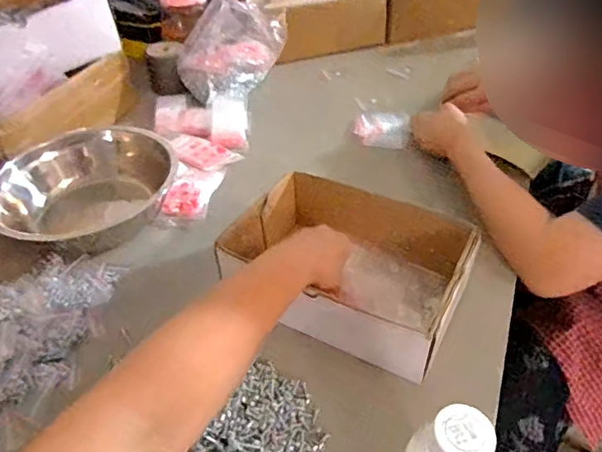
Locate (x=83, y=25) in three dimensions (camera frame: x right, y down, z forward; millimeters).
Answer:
(-341, -316, 806)

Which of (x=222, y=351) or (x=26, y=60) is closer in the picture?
(x=222, y=351)

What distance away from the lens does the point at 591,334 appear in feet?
2.52

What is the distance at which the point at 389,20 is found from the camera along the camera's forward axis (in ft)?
3.89

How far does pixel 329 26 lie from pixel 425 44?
0.766 feet

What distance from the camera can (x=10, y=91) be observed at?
748 millimetres

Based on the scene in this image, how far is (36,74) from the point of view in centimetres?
76.6

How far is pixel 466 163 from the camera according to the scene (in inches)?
29.57

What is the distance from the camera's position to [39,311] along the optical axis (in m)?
0.57

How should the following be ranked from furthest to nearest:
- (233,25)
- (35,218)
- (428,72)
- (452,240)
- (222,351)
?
(428,72)
(233,25)
(35,218)
(452,240)
(222,351)

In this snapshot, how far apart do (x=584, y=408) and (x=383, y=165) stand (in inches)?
19.31

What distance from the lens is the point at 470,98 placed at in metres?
0.83

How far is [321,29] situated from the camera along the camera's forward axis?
42.56 inches

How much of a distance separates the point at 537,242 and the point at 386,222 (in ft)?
0.61

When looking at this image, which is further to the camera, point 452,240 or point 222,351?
point 452,240

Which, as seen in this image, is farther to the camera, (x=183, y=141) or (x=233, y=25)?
(x=233, y=25)

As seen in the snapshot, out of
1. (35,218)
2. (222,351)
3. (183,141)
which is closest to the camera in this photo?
(222,351)

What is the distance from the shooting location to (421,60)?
44.27 inches

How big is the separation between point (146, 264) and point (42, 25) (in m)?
0.39

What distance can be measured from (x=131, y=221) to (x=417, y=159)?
0.45 meters

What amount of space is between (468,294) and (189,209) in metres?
0.39

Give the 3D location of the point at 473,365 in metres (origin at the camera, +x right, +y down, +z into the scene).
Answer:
(0.183, 0.147, 0.533)

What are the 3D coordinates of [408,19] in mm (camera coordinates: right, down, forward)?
(260, -496, 1204)
